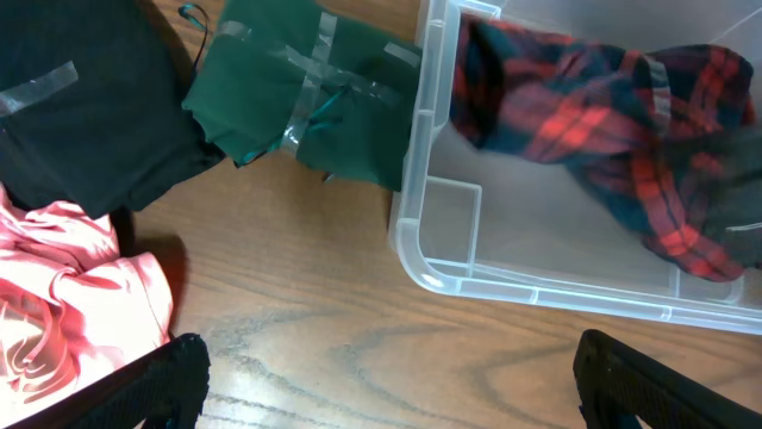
How should I move — left/right, up/down — so the gripper aims at the plaid cloth at 575,103?
Options: right: 0.142 m; down: 0.021 m | left: 0.142 m; up: 0.021 m | right: 0.142 m; up: 0.021 m | left: 0.142 m; down: 0.021 m
-> right: 0.142 m; up: 0.021 m
Next target the black garment at 101,144: what gripper-frame move gets the fingertips there?
Options: left: 0.180 m; up: 0.005 m; forward: 0.168 m | right: 0.180 m; up: 0.005 m; forward: 0.168 m
-> left: 0.180 m; up: 0.005 m; forward: 0.168 m
what's the side-to-side gap from the fingers to the pink cloth at 86,299
Options: right: 0.180 m | left: 0.180 m
-> left: 0.180 m
Forward distance along the approach axis, fingertips to the plaid cloth at 575,103?
Options: 0.050 m | 0.223 m | 0.024 m | 0.106 m
-> 0.223 m
how far is the pink cloth at 86,299 in front of gripper along the direction its pointing
Options: 0.114 m | 0.663 m | 0.369 m | 0.205 m
-> 0.114 m
